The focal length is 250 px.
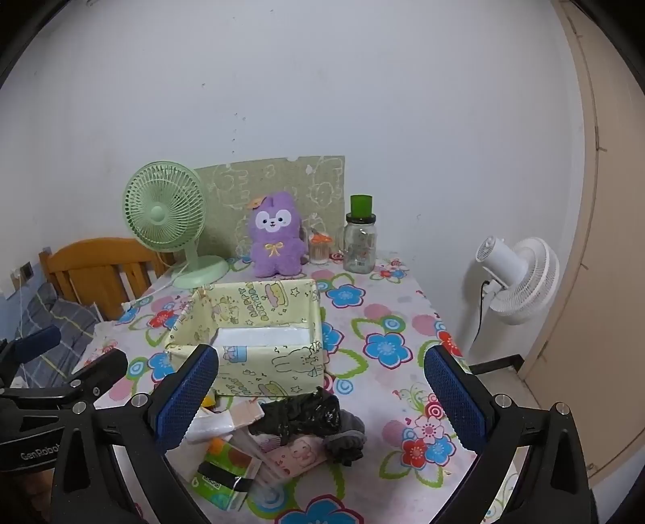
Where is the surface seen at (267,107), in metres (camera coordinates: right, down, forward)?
(-0.140, -0.447, 0.539)

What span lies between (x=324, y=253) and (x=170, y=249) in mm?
395

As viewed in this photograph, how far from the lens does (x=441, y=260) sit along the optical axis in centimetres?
75.2

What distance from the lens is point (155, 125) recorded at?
52.5 centimetres

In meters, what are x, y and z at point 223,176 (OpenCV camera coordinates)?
(-0.274, -0.280, 0.624)

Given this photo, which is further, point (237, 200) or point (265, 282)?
point (237, 200)

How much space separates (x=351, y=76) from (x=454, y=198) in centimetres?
46.6

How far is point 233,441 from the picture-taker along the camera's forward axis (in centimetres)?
22.4

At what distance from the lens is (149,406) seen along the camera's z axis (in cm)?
5.9

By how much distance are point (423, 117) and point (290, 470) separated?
80.6 centimetres

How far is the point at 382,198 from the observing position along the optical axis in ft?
2.18

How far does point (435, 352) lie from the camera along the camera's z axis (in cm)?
9.7

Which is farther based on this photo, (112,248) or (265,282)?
(112,248)

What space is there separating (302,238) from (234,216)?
0.21 meters

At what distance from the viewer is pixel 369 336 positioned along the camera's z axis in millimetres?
408

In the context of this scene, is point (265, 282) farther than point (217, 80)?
No

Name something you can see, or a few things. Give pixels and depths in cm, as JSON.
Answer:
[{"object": "crumpled black plastic bag", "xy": [298, 417], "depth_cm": 22.1}, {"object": "green tissue pack", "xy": [221, 475], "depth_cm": 17.0}, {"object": "dark grey sock", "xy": [346, 437], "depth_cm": 21.5}, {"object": "white standing fan", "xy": [520, 282], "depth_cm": 54.9}]

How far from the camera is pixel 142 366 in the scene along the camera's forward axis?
0.33m
